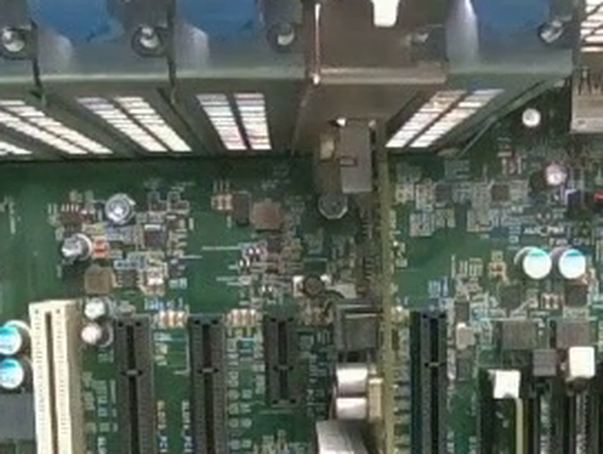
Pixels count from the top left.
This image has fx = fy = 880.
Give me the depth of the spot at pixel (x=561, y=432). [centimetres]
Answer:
24.1 centimetres
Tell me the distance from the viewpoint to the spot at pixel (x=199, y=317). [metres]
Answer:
0.239 metres
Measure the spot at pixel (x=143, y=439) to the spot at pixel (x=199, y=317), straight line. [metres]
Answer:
0.038 metres
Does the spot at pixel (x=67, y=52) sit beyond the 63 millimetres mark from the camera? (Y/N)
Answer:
Y
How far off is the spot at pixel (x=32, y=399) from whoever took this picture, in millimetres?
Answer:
237 millimetres
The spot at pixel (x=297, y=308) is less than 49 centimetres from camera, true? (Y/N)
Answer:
Y
